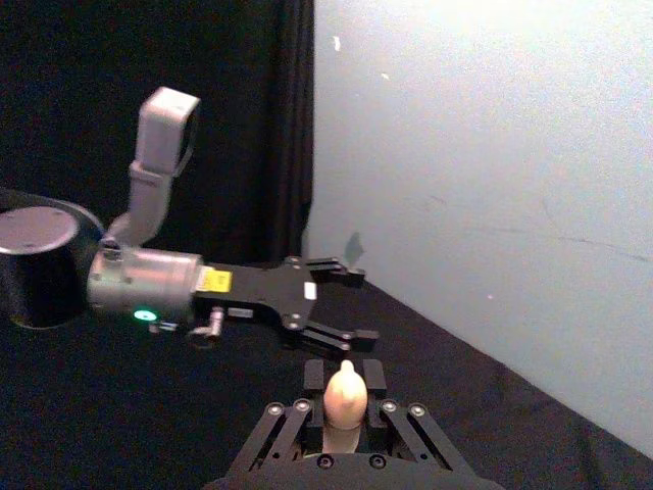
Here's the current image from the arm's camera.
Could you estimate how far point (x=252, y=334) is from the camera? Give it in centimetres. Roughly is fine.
About 53 centimetres from the camera.

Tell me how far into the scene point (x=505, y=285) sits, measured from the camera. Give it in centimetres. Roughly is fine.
Maybe 50 centimetres.

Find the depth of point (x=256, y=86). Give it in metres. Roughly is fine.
I'd say 0.91 metres.

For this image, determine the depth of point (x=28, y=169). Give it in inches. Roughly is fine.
30 inches from the camera.

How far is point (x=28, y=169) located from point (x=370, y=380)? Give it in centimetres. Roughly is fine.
Around 86 centimetres.

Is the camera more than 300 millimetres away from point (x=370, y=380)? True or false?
False.

